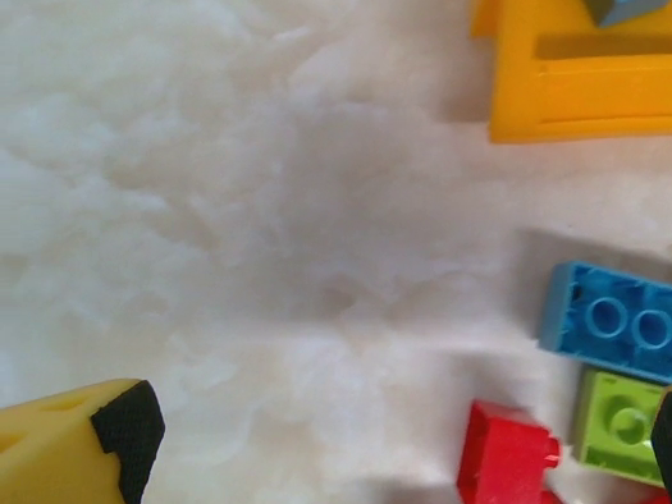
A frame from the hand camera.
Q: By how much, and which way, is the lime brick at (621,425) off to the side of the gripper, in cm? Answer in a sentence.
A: In the left-right direction, the lime brick at (621,425) is displaced from the claw by 7.6 cm to the right.
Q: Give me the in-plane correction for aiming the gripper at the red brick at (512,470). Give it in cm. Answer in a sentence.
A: In the plane normal to the approach direction, the tool must move to align with the red brick at (512,470) by 3.2 cm to the right and 6.0 cm down.
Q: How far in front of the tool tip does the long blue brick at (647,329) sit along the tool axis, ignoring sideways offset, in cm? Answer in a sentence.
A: Only counting the approach direction, the long blue brick at (647,329) is forward of the fingertip plane by 6.9 cm.
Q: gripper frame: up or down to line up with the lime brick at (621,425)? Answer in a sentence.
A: In the gripper's frame, the vertical direction toward the lime brick at (621,425) is down.
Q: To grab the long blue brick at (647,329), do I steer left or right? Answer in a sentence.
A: To bring the tool in line with the long blue brick at (647,329), nudge it right.
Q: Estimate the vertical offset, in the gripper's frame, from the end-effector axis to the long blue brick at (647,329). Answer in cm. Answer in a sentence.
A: The up/down move of the end effector in its own frame that lines it up with the long blue brick at (647,329) is 3.6 cm down.
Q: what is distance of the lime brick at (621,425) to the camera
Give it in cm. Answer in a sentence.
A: The scene depth at the lime brick at (621,425) is 17.4 cm.
